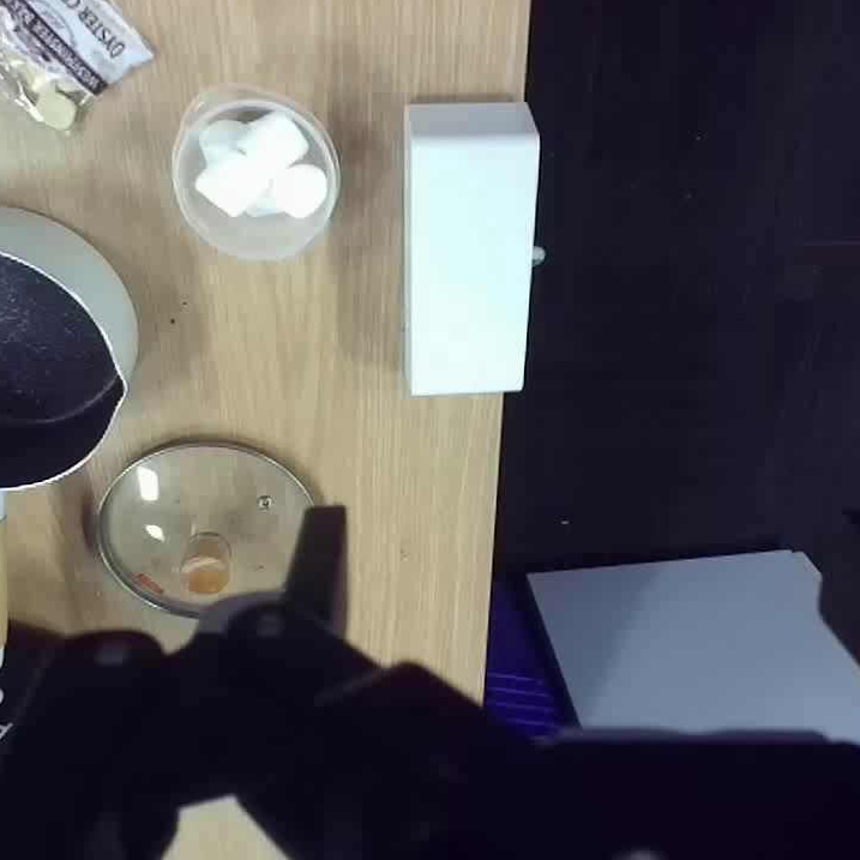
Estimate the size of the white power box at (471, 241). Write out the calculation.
True span ≈ 18.2 cm
Edges: (471, 103), (471, 392)
Span in pixels = 392 − 103 = 289 px
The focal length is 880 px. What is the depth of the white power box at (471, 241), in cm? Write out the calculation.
Depth = focal length × true span ÷ span in pixels = 880 × 18.2 ÷ 289 = 55.4 cm
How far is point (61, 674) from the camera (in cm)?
10.3
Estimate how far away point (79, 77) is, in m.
0.516
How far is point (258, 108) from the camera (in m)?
0.492
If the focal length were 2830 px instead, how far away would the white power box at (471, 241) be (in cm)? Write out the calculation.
Depth = focal length × true span ÷ span in pixels = 2830 × 18.2 ÷ 289 = 178.2 cm
